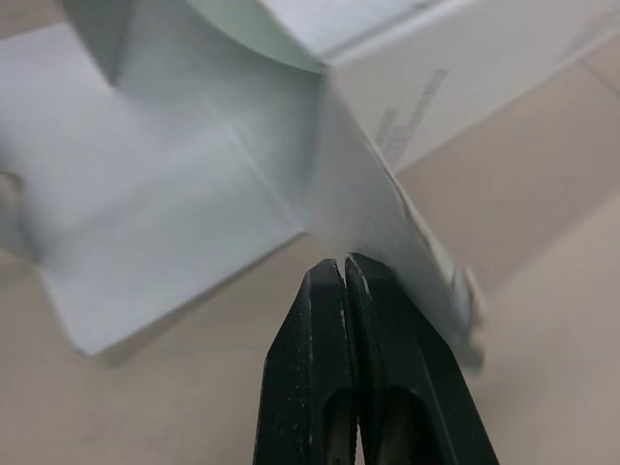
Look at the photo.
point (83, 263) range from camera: 13.1 cm
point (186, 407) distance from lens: 11.6 cm
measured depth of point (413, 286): 7.8 cm
